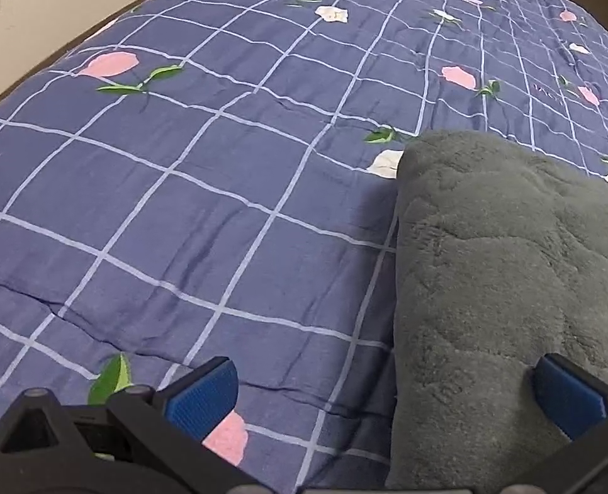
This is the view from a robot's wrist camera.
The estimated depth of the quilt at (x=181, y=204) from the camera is 248 millimetres.
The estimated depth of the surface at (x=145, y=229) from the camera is 231 millimetres.
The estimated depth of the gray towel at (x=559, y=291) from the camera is 153 millimetres.
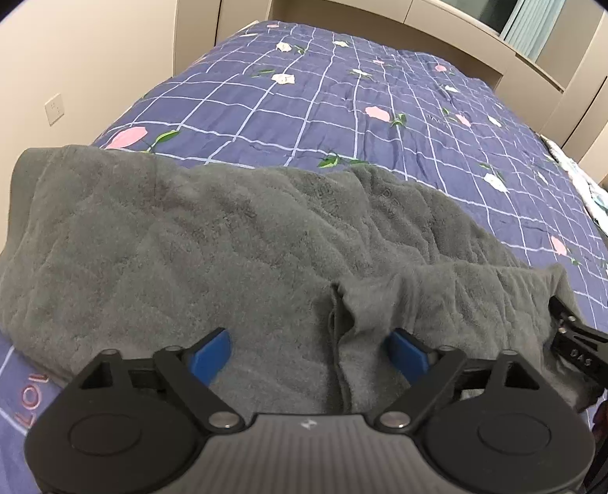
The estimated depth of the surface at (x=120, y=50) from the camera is 870 millimetres.
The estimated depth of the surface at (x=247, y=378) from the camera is 137 millimetres.
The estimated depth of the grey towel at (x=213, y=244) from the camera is 175 millimetres.
